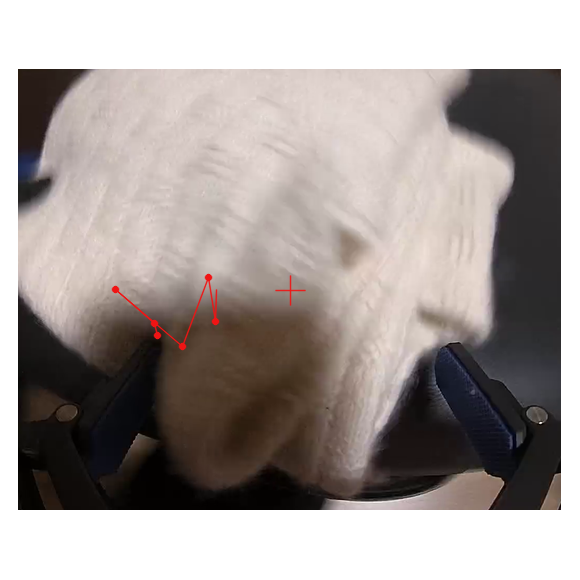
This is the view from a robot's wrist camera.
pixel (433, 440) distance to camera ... 0.10 m.
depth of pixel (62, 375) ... 0.11 m.
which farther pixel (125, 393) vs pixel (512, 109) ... Pixel (512, 109).
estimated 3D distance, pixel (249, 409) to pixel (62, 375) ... 0.09 m.
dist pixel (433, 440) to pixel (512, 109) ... 0.28 m.
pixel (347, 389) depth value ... 0.09 m.
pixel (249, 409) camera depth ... 0.09 m.
